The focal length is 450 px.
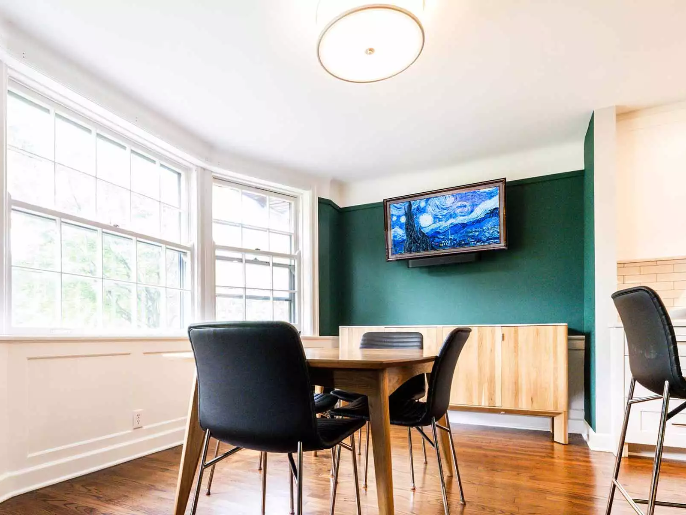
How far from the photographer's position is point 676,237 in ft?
10.3

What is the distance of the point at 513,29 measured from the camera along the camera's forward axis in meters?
2.37

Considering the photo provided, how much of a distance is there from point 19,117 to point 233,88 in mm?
1251

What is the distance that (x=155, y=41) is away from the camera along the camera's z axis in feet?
8.08

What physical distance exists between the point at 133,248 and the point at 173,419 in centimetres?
130

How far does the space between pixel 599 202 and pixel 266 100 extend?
253 centimetres

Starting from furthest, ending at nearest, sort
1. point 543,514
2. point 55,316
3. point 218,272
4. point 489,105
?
point 218,272 > point 489,105 > point 55,316 > point 543,514

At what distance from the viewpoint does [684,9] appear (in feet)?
7.26

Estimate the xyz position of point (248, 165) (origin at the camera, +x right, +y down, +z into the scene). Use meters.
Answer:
(-0.91, -0.89, 4.31)

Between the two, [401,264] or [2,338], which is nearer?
[2,338]

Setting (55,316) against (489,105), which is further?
(489,105)

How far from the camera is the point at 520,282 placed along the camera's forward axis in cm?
415

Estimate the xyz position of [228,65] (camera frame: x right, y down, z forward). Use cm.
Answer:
(-69, -116, 271)

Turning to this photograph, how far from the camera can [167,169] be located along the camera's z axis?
3.71m

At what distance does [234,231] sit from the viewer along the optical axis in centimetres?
425

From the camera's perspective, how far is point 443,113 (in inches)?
133

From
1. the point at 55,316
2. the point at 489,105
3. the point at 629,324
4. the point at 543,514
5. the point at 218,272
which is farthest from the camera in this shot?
the point at 218,272

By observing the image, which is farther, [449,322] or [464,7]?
[449,322]

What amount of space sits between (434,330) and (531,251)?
3.91ft

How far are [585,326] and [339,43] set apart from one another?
304 centimetres

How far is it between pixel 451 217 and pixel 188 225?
7.88 feet

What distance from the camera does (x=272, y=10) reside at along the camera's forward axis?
222cm

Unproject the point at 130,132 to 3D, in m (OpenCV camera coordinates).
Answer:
(-1.55, -0.91, 3.26)
